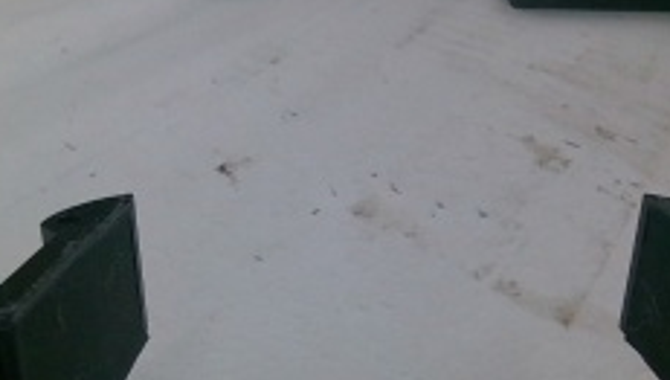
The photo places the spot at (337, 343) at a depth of 16.6 cm.
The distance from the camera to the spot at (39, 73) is 26.2 cm.
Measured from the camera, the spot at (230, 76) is 26.6 cm away.
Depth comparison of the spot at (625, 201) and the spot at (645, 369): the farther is the spot at (625, 201).
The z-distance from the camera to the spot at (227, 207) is 20.5 cm.
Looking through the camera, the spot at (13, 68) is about 26.4 cm away.
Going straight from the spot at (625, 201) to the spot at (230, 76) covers 16.0 cm.
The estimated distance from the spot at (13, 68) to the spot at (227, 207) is 12.9 cm.
